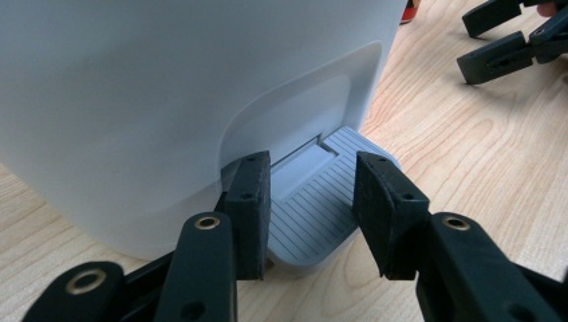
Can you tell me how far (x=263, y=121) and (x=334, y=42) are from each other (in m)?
0.03

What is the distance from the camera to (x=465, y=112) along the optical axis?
7.79 inches

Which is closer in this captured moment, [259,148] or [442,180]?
[259,148]

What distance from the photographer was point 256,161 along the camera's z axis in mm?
89

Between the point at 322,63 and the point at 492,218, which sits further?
the point at 492,218

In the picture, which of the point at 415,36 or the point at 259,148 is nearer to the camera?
the point at 259,148

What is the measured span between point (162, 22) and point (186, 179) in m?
0.04

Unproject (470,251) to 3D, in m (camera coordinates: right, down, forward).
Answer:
(0.037, 0.018, 0.057)

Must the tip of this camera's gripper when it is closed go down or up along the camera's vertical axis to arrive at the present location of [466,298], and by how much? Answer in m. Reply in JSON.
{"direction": "down", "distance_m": 0.017}

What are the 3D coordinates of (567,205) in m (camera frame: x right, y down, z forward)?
(0.145, 0.023, 0.147)

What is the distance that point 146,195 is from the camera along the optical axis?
0.07 m

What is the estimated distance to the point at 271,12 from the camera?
0.219 feet

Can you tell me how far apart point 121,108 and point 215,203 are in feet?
0.13

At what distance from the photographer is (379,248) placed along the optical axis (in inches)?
3.06

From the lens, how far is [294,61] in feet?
0.27

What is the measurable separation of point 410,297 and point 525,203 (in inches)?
3.40

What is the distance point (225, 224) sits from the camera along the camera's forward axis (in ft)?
0.22

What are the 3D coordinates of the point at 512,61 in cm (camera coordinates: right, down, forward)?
(15.3, -6.6, 19.1)

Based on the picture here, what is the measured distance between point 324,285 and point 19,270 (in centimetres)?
12.5

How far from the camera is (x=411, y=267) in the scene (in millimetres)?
75

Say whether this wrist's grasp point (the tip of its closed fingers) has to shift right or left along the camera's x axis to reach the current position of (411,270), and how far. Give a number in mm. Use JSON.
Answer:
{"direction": "right", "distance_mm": 23}

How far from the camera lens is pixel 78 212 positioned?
79mm

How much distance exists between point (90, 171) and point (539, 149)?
22.8cm

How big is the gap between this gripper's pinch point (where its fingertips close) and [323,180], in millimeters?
5

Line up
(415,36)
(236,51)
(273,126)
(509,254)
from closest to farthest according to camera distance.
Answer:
(236,51), (273,126), (509,254), (415,36)

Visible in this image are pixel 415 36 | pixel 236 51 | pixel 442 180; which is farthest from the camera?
pixel 415 36

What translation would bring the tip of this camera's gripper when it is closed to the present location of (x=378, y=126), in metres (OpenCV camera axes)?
(0.050, -0.028, 0.072)
